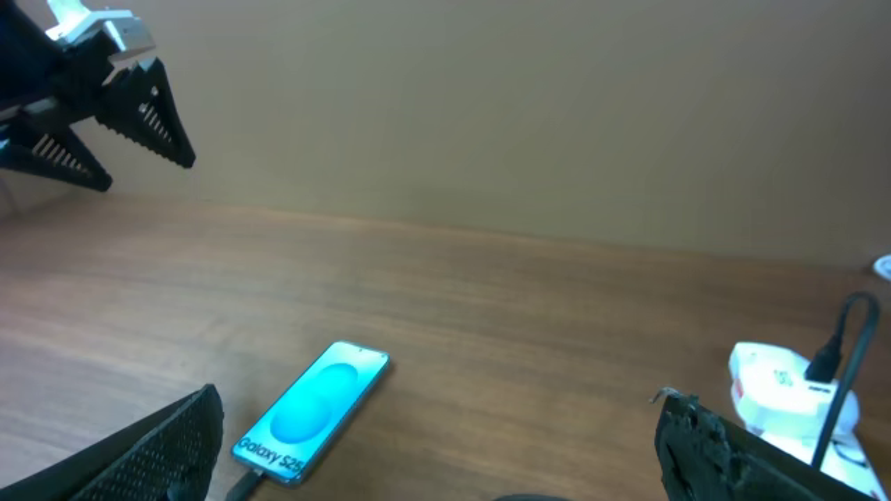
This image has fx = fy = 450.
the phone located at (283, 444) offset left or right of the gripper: left 12.7 cm
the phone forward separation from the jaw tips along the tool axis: 18.8 cm
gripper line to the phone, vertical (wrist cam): down 21.9 cm
